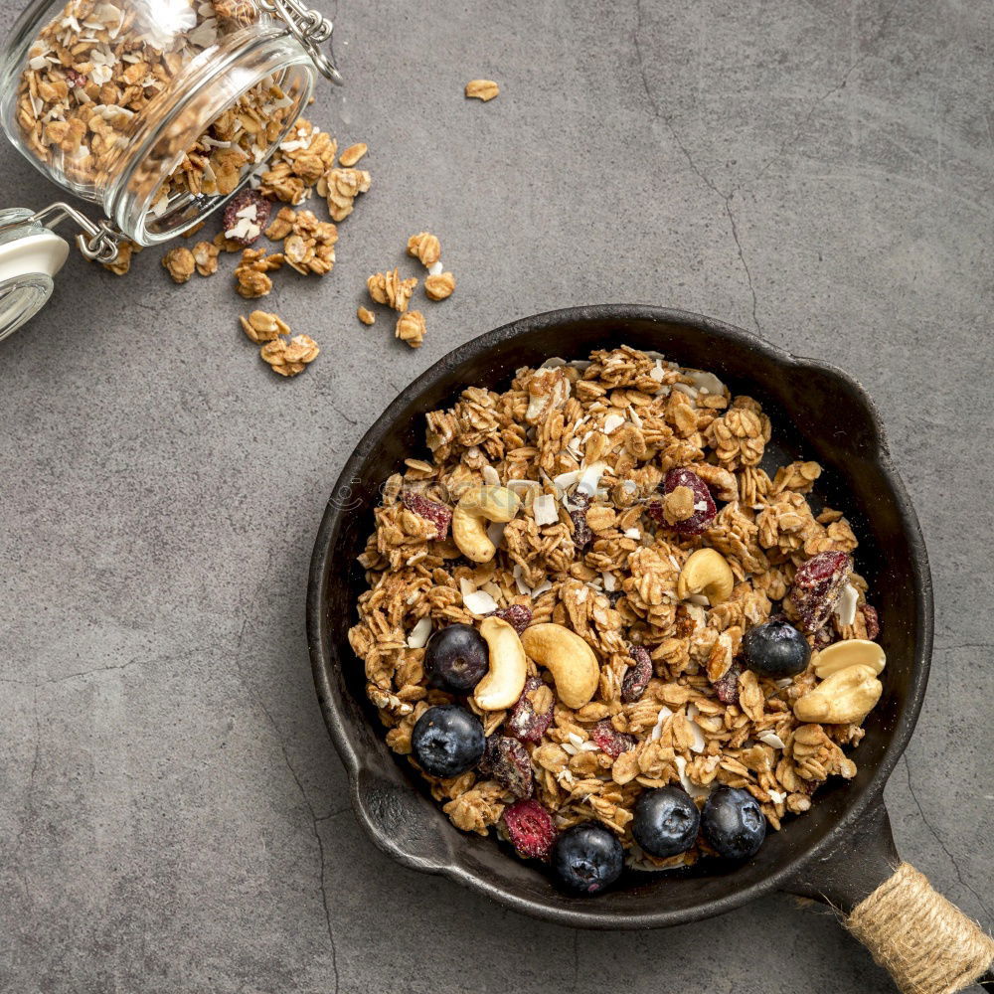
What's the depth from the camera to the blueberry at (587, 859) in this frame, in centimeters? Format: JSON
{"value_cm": 37}

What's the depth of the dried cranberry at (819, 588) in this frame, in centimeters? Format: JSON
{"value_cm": 38}

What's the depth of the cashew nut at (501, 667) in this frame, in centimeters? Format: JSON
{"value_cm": 37}

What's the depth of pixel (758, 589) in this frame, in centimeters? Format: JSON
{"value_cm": 39}

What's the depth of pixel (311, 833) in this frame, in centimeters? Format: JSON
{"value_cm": 41}

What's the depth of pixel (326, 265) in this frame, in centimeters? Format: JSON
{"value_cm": 41}

